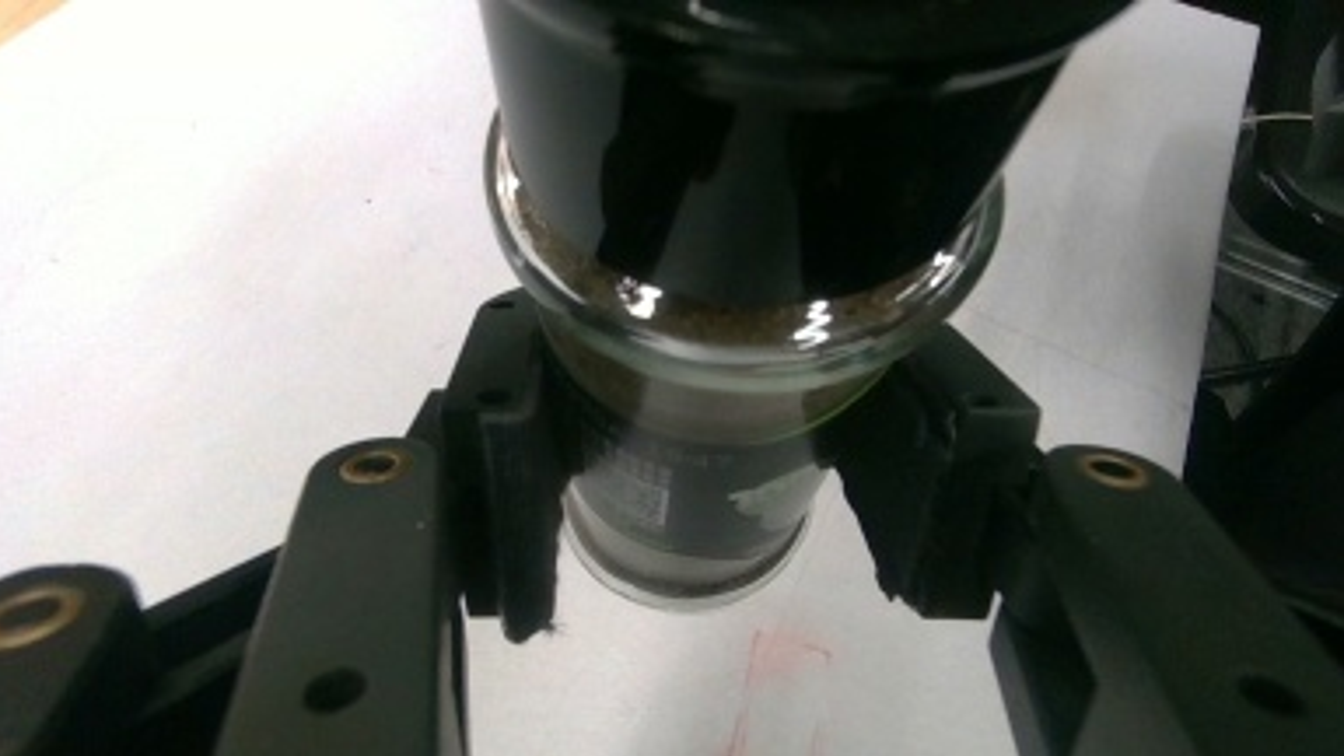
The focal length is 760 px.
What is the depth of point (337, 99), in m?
0.32
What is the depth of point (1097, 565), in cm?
6.4
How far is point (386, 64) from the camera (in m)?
0.33
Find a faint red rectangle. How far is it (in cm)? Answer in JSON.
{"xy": [778, 743], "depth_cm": 21.4}
